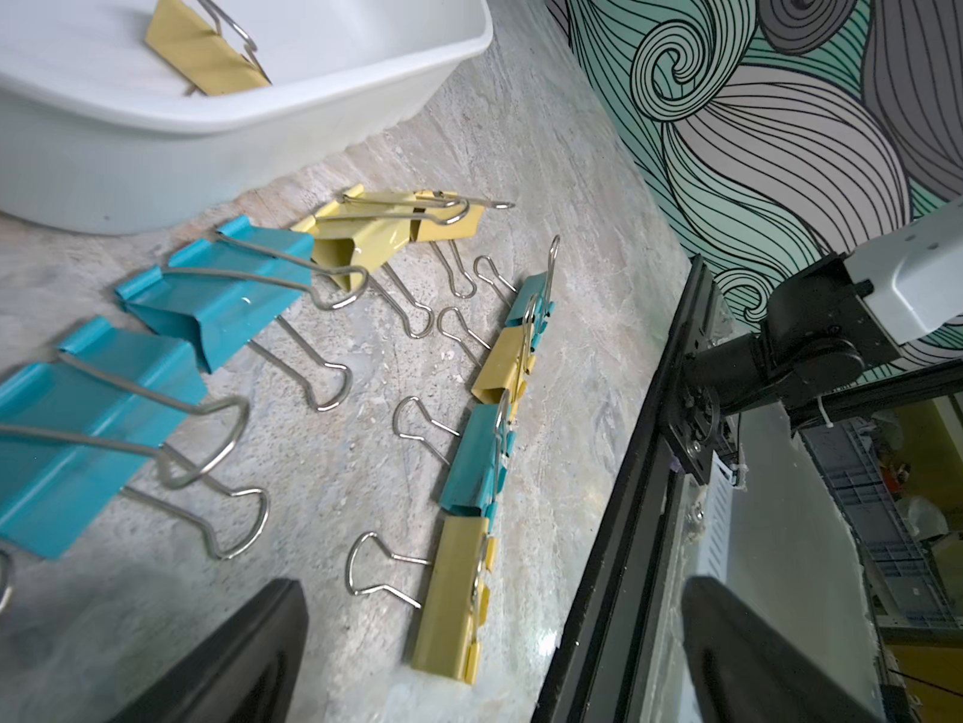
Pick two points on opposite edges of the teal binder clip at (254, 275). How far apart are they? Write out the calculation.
Actual size ≈ 4.8 cm
Edge pixels: (224, 362), (271, 229)
Size in the image = √((271 - 224)² + (362 - 229)²) = 141 px
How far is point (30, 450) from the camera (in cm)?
8.7
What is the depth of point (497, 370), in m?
0.206
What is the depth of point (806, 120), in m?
0.512
